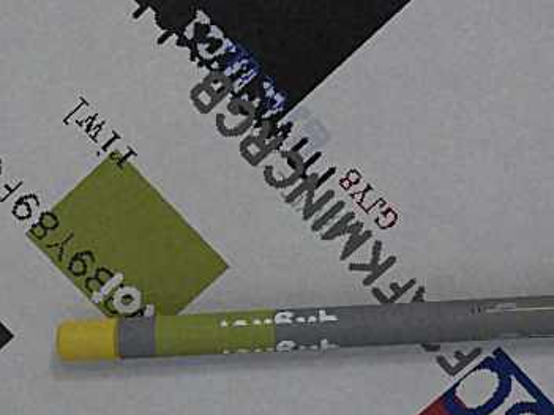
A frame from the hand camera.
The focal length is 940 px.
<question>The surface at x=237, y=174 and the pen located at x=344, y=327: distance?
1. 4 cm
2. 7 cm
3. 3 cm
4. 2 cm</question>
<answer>1</answer>
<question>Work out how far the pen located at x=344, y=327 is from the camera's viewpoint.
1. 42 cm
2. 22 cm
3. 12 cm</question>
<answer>2</answer>
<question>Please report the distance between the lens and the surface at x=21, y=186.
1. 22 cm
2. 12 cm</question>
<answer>1</answer>
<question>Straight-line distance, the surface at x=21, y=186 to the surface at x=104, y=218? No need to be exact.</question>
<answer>2 cm.</answer>
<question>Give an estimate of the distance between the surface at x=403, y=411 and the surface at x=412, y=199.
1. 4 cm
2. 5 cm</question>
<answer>2</answer>
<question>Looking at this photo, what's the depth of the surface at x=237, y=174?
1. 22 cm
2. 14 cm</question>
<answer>1</answer>
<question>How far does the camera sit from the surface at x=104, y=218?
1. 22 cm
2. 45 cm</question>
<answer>1</answer>
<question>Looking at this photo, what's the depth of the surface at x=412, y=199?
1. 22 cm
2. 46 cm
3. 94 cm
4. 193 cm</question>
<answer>1</answer>
